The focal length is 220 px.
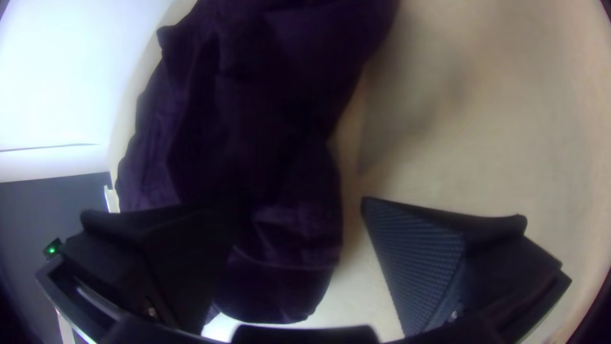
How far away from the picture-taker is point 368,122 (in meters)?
0.127

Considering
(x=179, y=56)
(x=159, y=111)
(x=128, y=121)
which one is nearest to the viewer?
(x=179, y=56)

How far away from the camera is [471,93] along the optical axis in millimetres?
94

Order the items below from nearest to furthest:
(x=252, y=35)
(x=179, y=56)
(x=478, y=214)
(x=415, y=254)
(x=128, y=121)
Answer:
(x=415, y=254), (x=478, y=214), (x=252, y=35), (x=179, y=56), (x=128, y=121)

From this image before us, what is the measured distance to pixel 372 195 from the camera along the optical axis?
0.418ft

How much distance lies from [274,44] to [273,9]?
0.095 ft

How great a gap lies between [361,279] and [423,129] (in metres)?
0.110

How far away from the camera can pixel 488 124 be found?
9.0 centimetres

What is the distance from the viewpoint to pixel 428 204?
0.361 feet

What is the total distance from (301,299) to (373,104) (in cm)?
14.0

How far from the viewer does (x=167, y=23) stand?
264mm

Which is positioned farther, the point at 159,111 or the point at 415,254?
the point at 159,111

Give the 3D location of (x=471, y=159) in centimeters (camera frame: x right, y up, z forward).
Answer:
(9.3, -0.7, 9.6)

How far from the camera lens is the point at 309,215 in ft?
0.400

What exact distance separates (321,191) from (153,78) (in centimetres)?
26.5

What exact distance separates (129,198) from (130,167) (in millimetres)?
101

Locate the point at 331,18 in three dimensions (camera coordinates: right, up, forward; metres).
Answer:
(0.015, 0.076, 0.114)

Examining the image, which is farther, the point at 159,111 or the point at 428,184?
the point at 159,111

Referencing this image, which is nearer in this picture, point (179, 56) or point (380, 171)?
point (380, 171)

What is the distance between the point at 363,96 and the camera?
126 millimetres

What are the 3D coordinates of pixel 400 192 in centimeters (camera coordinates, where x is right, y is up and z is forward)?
(5.6, -2.7, 11.8)

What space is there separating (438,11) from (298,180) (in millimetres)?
137

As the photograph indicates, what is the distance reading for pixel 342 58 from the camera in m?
0.119
